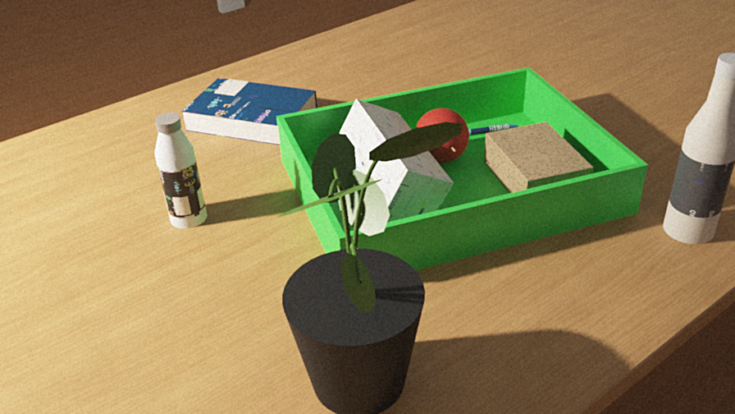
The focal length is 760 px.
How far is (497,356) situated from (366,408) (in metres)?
0.16

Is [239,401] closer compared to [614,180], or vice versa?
[239,401]

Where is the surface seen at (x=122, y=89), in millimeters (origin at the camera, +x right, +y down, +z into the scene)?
(-876, -421, 2715)

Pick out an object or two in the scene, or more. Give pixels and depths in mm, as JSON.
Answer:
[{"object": "bottle", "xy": [705, 162], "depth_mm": 864}, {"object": "box", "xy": [532, 157], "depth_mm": 1004}]

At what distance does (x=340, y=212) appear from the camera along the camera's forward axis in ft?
3.29

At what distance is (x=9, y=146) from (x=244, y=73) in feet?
1.34

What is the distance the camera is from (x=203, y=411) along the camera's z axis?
2.455 feet

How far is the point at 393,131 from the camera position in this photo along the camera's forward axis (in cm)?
100.4

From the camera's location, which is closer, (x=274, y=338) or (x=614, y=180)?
(x=274, y=338)

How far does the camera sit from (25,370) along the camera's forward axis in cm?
80.0

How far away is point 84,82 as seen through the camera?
2770 mm

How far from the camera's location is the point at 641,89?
1.26 meters

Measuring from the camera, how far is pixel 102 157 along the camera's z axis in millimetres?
1145

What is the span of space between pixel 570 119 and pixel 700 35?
0.52 meters

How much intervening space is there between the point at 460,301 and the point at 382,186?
0.18m

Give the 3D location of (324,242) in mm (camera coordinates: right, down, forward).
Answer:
(-53, 44, 934)

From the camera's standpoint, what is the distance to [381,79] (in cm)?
132.3

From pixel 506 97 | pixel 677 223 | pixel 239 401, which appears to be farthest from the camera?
pixel 506 97
